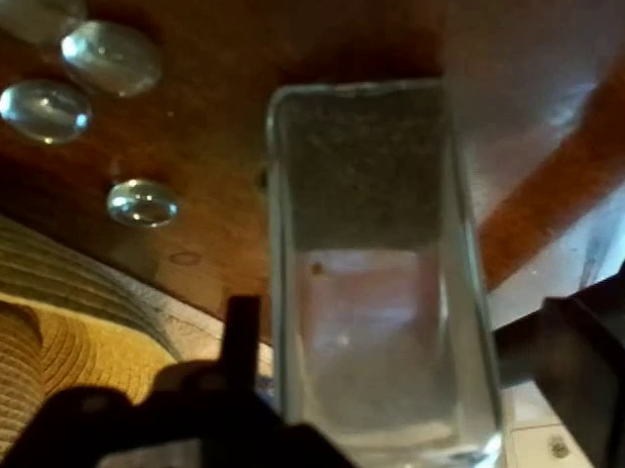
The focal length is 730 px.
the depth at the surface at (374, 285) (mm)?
In camera coordinates, the surface at (374, 285) has a depth of 158 millimetres.

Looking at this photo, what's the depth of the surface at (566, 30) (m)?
Along the camera's viewing axis, the surface at (566, 30) is 0.156 metres out.

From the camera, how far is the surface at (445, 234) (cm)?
The distance from the camera to the surface at (445, 234) is 16.0 centimetres.

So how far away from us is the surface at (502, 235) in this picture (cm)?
The range from the camera to the surface at (502, 235) is 25.4 centimetres.

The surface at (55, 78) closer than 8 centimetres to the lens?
No

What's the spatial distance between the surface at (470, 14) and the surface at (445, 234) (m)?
In the real scene, the surface at (470, 14) and the surface at (445, 234) are separated by 0.045 metres, point to point.

